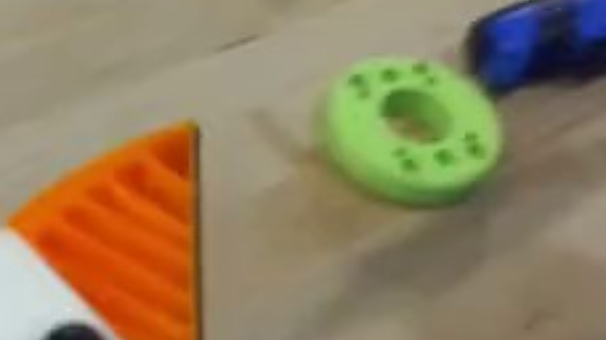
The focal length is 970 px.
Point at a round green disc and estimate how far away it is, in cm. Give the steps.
Pixel: (407, 120)
Endpoints: (330, 90), (487, 168)
Size in the image = √((487 − 330)² + (168 − 90)²) = 175 px
Physical size ≈ 8.5 cm
Depth = focal length × physical size ÷ size in the image = 970 × 8.5 ÷ 175 = 47.1 cm
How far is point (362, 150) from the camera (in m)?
0.47
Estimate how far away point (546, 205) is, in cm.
48.7
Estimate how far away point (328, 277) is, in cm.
44.4
